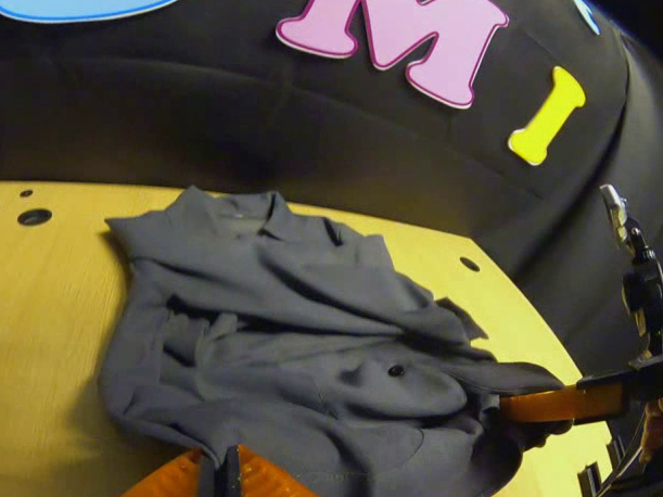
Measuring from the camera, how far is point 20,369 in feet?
0.60

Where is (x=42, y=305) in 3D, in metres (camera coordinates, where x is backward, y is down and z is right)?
(-0.249, 0.056, -0.278)

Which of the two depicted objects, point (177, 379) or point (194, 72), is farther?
point (194, 72)

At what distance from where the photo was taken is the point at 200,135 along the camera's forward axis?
48.1cm

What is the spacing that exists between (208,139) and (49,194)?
284mm

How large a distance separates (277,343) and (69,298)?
0.22m

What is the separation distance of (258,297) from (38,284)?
0.24 m

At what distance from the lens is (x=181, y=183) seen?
55.0 cm

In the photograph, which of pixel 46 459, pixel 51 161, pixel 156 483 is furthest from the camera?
pixel 51 161

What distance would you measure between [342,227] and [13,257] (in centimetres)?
50.0

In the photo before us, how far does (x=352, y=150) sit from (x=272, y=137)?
0.459 ft

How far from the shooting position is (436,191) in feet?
2.31

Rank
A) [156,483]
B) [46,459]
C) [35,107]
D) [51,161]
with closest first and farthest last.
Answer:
[156,483] < [46,459] < [35,107] < [51,161]

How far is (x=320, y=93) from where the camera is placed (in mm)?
482

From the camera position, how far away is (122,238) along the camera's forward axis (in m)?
0.34

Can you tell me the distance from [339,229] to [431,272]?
19.0 cm

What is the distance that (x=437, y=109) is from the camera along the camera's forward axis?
537mm

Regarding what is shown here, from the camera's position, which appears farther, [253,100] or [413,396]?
[253,100]

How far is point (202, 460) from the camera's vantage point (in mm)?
102

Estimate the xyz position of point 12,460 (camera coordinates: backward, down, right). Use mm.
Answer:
(-119, 167, -212)

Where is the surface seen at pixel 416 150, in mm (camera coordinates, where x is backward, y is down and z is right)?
(-604, -202, 163)

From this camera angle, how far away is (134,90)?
38.3cm
